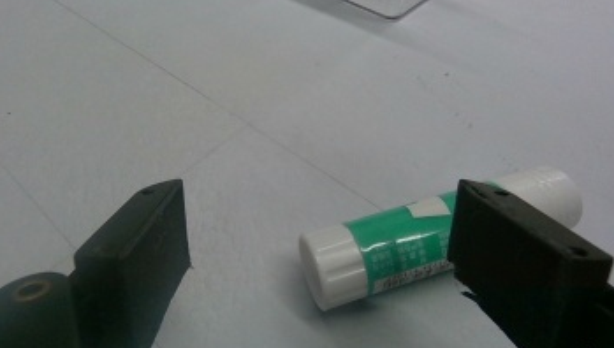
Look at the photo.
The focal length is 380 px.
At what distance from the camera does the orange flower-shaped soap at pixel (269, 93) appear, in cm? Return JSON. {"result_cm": null}
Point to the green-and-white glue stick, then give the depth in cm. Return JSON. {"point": [405, 246], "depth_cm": 12.2}
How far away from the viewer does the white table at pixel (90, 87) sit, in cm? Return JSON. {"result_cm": 20.3}
